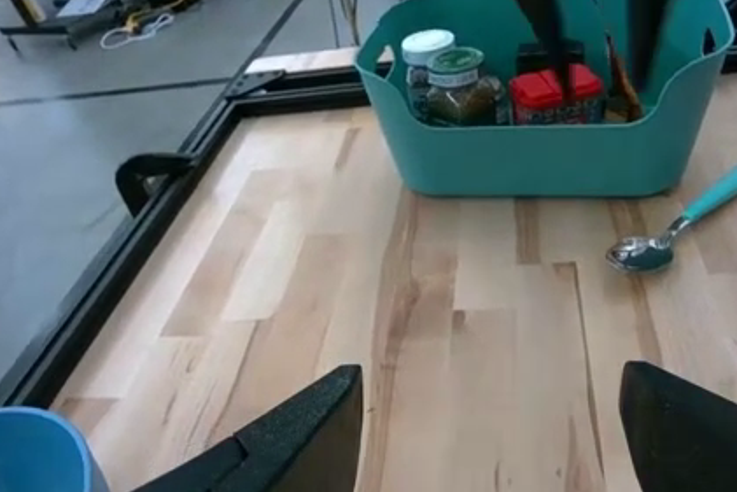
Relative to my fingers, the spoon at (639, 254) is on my right.
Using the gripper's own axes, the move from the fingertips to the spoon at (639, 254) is 12.6 cm right, 5.6 cm down and 27.9 cm forward.
